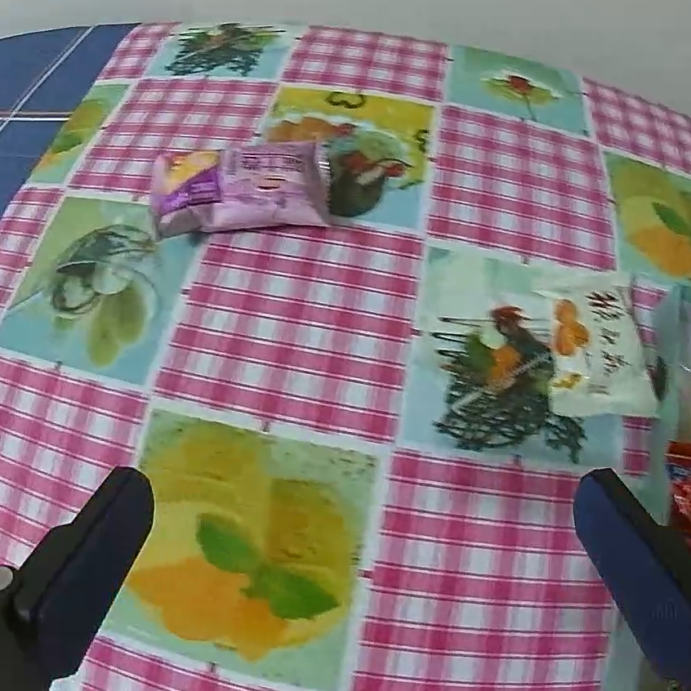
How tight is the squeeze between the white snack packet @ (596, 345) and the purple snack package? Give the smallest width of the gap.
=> approximately 5 inches
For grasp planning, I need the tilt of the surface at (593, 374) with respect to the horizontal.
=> approximately 12°
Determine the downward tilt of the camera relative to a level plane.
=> approximately 66°
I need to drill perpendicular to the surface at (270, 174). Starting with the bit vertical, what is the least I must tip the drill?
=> approximately 11°
